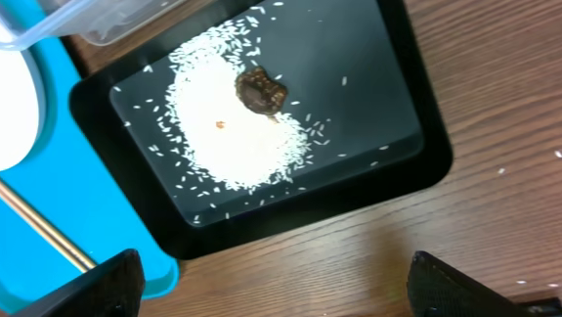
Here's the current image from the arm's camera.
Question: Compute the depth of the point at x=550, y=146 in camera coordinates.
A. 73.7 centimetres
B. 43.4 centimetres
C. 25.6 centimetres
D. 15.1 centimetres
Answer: C. 25.6 centimetres

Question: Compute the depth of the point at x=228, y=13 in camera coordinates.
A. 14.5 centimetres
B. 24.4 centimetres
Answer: B. 24.4 centimetres

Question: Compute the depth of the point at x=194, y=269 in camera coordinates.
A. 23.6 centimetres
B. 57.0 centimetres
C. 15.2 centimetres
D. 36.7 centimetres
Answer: D. 36.7 centimetres

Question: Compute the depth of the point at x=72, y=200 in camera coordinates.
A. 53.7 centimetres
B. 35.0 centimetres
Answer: B. 35.0 centimetres

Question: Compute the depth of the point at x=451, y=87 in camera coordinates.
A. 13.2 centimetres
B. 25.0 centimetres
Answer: B. 25.0 centimetres

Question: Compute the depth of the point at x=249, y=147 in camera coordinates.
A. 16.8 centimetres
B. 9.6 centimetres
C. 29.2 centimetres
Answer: C. 29.2 centimetres

